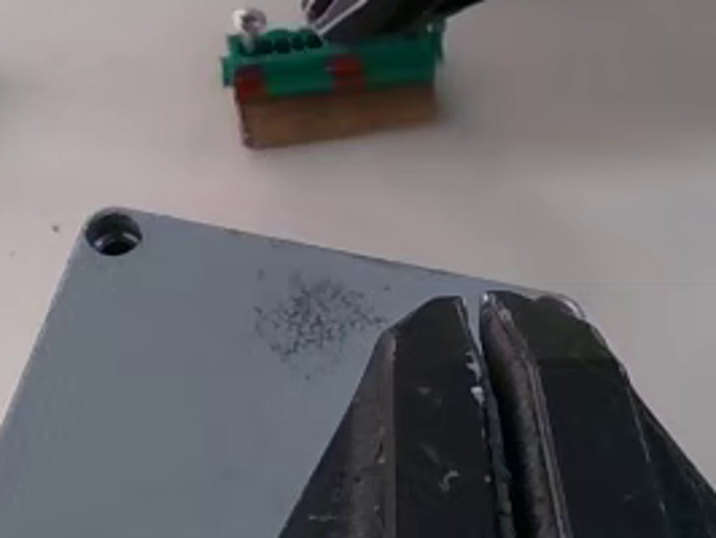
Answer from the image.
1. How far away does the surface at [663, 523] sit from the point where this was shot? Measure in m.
0.065 meters
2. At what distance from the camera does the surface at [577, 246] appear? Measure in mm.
223 millimeters
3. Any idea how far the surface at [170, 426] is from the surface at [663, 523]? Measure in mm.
81 millimeters
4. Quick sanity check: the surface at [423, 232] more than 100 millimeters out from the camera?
Yep
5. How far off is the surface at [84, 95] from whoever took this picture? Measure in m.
0.234 meters
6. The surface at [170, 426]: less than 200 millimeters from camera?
Yep
